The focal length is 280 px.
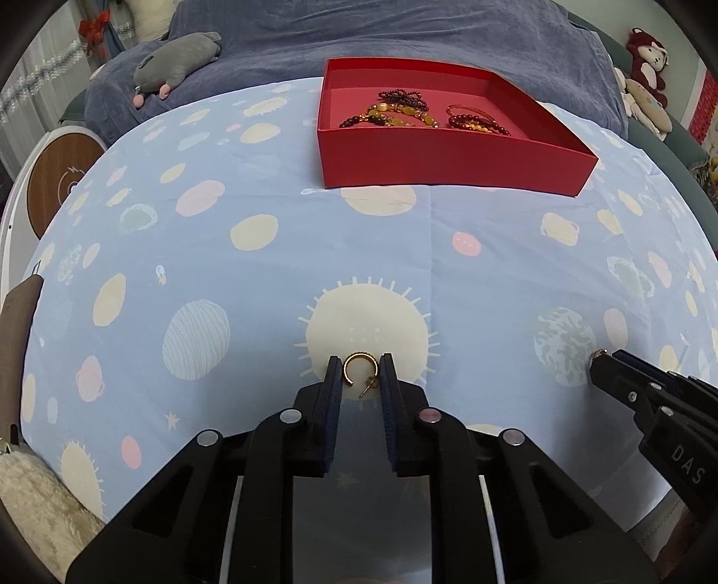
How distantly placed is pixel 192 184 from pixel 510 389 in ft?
0.946

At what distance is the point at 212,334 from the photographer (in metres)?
0.135

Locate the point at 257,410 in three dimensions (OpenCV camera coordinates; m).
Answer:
(-0.048, 0.056, 0.116)

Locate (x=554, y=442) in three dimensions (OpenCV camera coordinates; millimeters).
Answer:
(100, 77, 100)

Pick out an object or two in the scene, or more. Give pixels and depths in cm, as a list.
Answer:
- red box (449, 155): 16.7 cm
- sheet (269, 278): 15.3 cm
- gold earring (359, 371): 12.6 cm

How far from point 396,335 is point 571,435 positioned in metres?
0.115

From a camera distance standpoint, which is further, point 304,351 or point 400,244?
point 400,244

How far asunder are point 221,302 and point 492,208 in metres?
0.193

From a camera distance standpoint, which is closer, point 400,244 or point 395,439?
point 395,439

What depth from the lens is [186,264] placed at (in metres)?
0.160

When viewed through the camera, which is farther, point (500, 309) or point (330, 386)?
point (500, 309)

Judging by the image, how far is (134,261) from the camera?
165 millimetres

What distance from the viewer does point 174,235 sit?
17.5 centimetres

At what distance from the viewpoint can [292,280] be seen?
152 millimetres

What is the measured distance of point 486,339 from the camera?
131mm

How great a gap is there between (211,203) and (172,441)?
173 millimetres

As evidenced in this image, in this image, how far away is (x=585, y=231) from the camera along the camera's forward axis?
17.2cm

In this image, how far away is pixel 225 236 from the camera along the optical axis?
0.562ft
